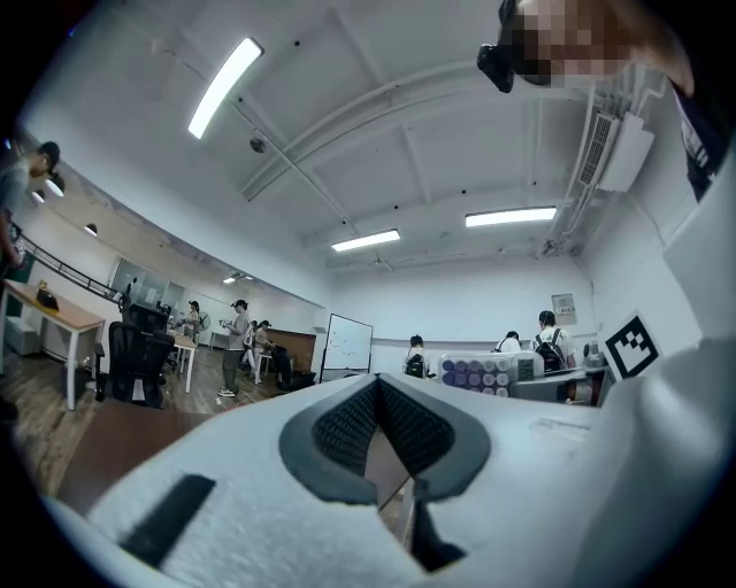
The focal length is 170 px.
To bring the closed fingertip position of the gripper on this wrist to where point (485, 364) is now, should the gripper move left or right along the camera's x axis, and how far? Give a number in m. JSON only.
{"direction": "right", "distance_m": 0.160}

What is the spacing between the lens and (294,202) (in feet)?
9.115

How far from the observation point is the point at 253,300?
18.658 feet

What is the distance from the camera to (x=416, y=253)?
11.298ft

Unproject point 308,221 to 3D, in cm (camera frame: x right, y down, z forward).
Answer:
(-127.2, -142.4, 321.3)

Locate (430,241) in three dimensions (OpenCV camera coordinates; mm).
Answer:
(1136, -987, 3227)

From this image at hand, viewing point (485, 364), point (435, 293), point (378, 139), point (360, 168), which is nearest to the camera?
point (485, 364)

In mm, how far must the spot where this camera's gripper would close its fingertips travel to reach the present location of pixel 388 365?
3512

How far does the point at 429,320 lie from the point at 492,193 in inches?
94.32

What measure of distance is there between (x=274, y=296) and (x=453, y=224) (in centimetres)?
580.8

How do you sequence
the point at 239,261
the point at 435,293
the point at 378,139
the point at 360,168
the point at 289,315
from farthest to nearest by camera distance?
the point at 289,315, the point at 435,293, the point at 239,261, the point at 360,168, the point at 378,139

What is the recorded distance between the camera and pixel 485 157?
1616mm

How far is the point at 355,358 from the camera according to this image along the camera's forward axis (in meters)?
3.085

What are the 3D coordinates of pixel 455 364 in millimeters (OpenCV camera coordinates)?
(135, 118, 253)

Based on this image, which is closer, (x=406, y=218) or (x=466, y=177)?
(x=466, y=177)

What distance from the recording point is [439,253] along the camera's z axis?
318.7 cm

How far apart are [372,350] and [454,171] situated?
11.415ft

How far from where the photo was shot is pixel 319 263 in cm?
419.3

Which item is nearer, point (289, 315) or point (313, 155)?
point (313, 155)

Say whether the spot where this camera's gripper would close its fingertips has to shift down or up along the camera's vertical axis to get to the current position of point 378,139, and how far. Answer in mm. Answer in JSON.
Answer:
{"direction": "up", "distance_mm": 1905}

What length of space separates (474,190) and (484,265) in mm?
1502

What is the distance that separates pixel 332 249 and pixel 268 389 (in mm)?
3413

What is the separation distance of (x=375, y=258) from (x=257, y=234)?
2.462m

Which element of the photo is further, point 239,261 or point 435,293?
point 435,293

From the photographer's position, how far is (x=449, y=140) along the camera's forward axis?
1.556 meters

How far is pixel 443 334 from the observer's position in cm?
297.7

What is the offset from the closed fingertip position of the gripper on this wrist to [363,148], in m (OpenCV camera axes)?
(-0.116, -1.877, 1.721)
